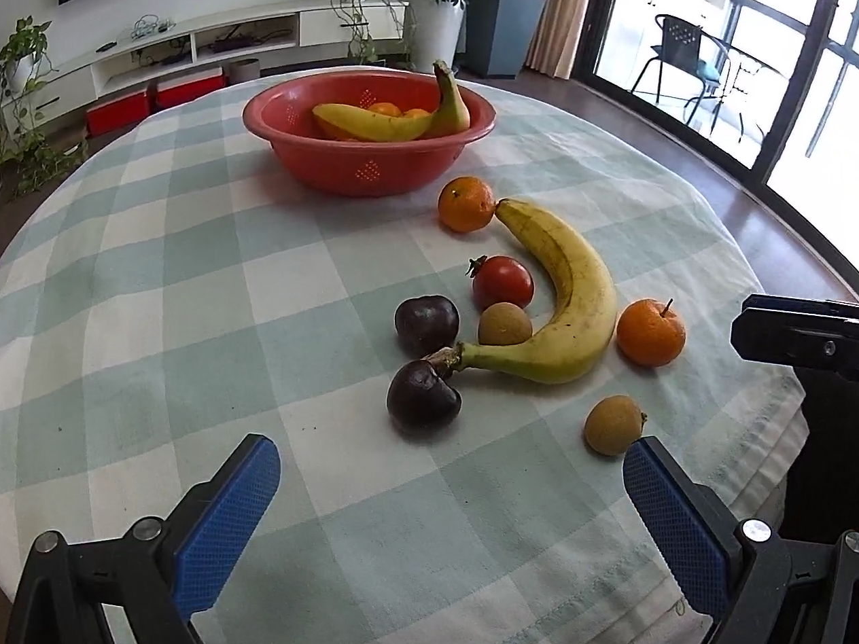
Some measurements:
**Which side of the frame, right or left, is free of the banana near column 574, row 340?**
left

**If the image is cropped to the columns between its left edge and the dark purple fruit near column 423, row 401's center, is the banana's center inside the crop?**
no

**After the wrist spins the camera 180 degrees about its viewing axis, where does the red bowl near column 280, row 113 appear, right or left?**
right

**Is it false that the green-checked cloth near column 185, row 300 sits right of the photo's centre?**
yes

